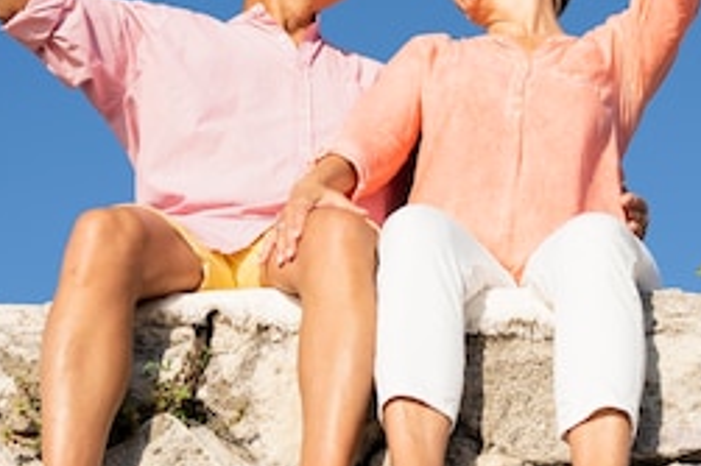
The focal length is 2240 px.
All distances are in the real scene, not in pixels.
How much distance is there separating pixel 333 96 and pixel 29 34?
2.03 ft

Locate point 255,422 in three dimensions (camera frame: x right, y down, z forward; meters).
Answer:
(-0.15, 0.31, 3.67)

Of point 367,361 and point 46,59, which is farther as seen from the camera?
point 46,59

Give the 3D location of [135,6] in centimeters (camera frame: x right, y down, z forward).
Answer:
(-42, -44, 435)

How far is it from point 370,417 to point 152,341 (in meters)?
0.41

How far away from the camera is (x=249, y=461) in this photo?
3.64 m

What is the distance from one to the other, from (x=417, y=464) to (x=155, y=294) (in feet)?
2.08

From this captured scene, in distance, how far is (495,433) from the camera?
3594 millimetres

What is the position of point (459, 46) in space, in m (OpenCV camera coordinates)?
(0.20, -0.35, 4.14)

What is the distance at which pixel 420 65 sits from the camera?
4.09m

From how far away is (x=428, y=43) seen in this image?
4.14 m

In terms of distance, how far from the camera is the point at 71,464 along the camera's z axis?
3449mm

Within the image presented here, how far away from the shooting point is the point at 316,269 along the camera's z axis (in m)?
3.59

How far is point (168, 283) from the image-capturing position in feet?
12.4

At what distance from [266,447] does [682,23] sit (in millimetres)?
1162

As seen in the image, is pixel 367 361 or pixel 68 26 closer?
pixel 367 361

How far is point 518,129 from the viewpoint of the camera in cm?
393

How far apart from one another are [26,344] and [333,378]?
23.5 inches

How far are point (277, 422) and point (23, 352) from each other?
0.45 meters

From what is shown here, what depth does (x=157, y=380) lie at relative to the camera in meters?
3.69

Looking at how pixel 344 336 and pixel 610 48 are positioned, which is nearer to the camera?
pixel 344 336
